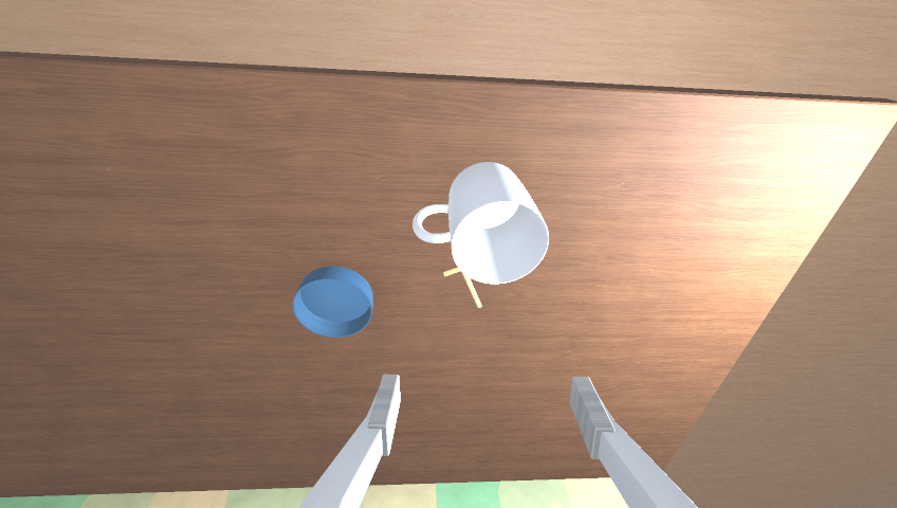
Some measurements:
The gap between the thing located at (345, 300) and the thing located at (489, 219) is 13 centimeters.
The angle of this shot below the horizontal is 56°.
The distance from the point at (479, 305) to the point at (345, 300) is 19 centimeters.
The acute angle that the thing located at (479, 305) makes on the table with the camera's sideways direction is 69°.
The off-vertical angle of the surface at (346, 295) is 90°.
